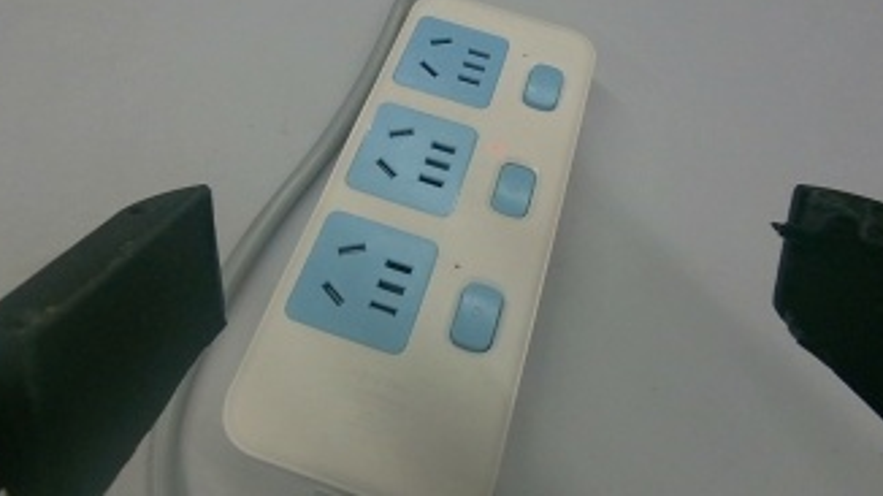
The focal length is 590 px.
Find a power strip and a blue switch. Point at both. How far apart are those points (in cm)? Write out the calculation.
Power strip: pixel (372, 394), depth: about 14.8 cm
Blue switch: pixel (480, 299), depth: about 16.1 cm
Difference across the image: about 3.5 cm
Depth difference = 16.1 - 14.8 = 1.3 cm
Straight-line distance = sqrt(difference across the image^2 + depth difference^2) = sqrt(3.5^2 + 1.3^2) = 3.7 cm
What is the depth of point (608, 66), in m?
0.247
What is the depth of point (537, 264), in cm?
16.9
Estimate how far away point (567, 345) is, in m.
0.187
